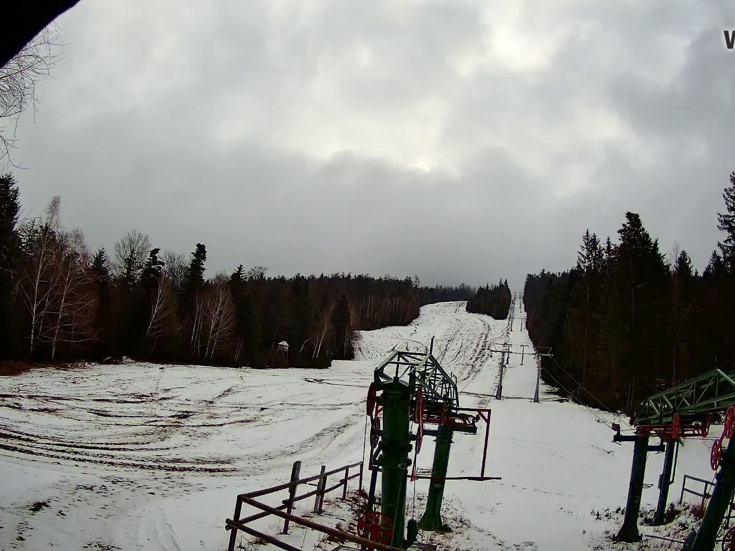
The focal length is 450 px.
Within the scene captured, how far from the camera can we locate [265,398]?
120 feet

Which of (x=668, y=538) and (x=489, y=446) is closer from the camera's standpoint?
(x=668, y=538)

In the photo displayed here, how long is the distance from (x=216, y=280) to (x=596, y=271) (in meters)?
55.9

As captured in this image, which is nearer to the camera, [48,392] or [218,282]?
[48,392]

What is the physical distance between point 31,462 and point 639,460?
20.1 m

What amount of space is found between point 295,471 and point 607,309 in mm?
34508

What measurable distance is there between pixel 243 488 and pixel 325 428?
43.0 feet

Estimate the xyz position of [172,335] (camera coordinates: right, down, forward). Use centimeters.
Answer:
(-2129, 661, 4953)

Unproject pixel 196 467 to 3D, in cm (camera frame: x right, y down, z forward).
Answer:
(-670, 755, 1782)

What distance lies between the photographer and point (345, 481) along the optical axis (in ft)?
51.1

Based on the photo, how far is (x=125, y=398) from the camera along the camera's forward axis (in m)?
29.6

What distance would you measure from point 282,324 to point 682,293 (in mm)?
51804

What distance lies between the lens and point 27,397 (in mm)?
24956

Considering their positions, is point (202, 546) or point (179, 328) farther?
point (179, 328)

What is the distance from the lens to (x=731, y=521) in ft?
55.8

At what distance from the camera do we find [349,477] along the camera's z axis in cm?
1903

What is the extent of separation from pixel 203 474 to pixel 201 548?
735 centimetres

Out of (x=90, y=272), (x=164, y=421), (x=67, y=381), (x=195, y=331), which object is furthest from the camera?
(x=195, y=331)

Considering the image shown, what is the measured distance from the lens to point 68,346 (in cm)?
3961

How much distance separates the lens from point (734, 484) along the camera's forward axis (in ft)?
35.8

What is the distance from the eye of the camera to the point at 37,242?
3659cm

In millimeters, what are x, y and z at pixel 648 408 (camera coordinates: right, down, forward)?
(10679, 5078, 17186)

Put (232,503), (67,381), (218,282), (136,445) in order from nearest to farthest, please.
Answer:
(232,503)
(136,445)
(67,381)
(218,282)
